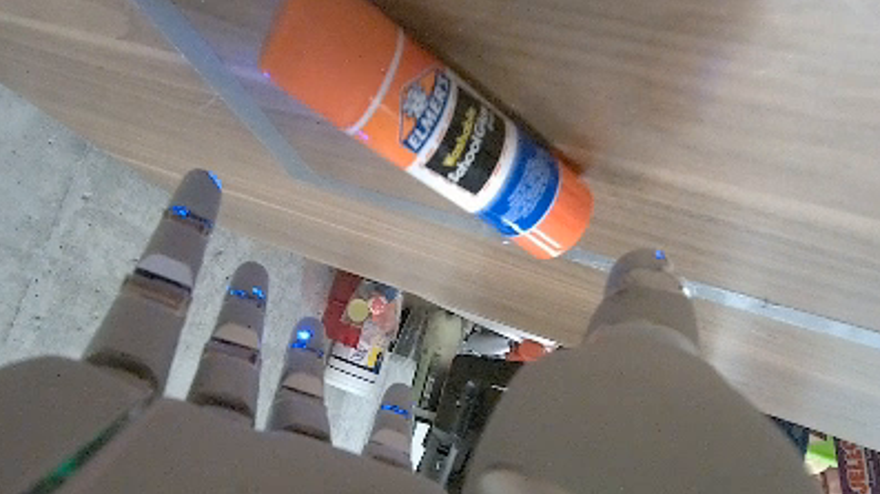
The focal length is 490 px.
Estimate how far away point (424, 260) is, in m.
0.370
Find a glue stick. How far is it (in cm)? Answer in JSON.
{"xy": [340, 56], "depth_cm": 11.7}
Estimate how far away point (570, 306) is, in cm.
34.0
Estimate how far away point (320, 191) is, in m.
0.303
